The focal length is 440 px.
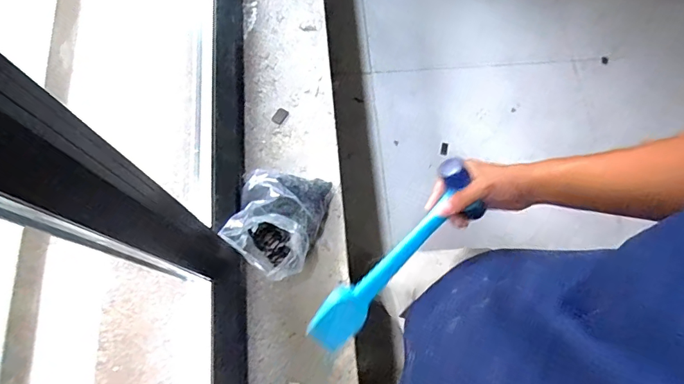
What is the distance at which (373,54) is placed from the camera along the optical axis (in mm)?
1656

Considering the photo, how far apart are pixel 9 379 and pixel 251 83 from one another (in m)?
1.189

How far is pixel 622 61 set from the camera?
1687mm

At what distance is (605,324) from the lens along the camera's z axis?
0.223 meters

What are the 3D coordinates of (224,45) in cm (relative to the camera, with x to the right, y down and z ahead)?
(-24.0, -29.9, 89.3)

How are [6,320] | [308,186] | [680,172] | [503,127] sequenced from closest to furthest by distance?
[680,172] → [308,186] → [6,320] → [503,127]

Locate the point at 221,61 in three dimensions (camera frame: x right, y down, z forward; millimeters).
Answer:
(-243, -264, 882)

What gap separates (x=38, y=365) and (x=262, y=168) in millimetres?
1129

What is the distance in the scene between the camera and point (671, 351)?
188 millimetres

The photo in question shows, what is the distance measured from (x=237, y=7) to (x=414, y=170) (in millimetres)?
839

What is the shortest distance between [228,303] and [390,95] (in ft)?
3.514

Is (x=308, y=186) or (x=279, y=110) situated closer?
(x=308, y=186)

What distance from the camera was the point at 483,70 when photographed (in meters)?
1.640

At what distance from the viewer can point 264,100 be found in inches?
36.15

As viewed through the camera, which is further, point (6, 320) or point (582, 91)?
point (582, 91)

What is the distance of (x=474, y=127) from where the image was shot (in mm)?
1585

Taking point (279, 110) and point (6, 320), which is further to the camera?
point (6, 320)

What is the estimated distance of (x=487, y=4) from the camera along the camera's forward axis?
1.660 meters

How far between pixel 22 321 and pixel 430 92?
5.055 ft

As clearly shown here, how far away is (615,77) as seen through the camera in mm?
1692

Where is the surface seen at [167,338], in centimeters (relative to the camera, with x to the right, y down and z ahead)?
(-30.5, 25.7, 77.0)

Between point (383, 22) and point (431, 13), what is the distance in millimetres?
190

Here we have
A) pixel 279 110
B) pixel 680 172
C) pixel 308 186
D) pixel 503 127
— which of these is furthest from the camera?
pixel 503 127
